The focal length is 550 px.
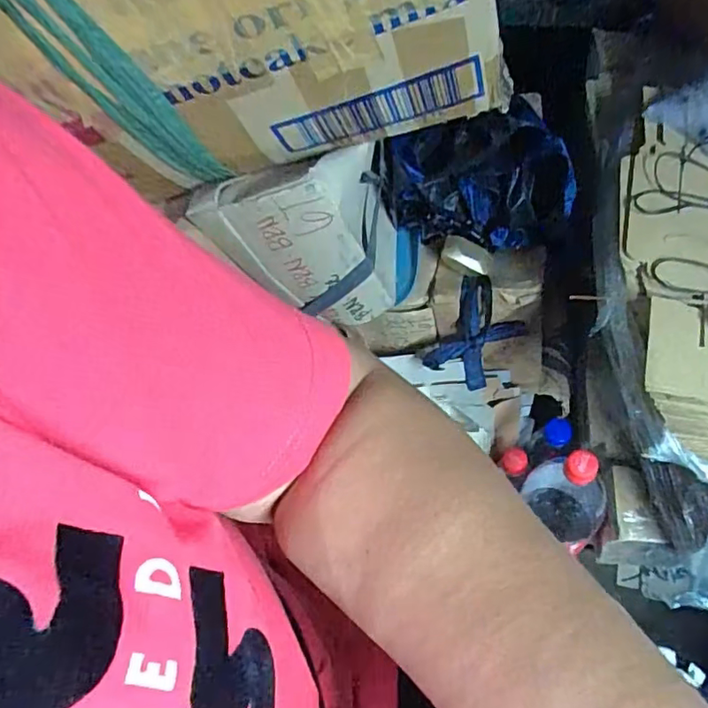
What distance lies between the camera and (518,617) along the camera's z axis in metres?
0.159

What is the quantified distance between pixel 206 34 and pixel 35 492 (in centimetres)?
32.3

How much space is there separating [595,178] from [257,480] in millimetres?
459

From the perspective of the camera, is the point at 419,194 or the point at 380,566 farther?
the point at 419,194

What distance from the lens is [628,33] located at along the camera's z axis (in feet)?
2.046

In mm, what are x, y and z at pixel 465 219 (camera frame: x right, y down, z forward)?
(115, -130, 555)

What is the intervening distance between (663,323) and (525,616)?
0.302m

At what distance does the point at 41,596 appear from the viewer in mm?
133

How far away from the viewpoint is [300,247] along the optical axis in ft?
1.608

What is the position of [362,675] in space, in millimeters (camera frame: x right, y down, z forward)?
(6, 175, 285)

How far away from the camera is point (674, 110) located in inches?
18.85

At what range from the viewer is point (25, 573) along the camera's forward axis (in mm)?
134

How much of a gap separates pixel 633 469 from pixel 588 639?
19.14 inches

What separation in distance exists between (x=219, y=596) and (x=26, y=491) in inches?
2.56

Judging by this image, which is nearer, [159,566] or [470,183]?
[159,566]

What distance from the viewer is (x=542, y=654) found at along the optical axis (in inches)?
5.87

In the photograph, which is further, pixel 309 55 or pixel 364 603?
pixel 309 55

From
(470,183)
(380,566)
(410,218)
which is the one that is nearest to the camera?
(380,566)

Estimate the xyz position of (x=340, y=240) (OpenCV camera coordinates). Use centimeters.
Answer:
(-0.6, -9.1, 48.1)

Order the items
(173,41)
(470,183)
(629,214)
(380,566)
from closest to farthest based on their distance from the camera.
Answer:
(380,566), (173,41), (629,214), (470,183)

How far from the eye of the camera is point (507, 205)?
530 mm

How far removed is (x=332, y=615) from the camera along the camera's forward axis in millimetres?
284
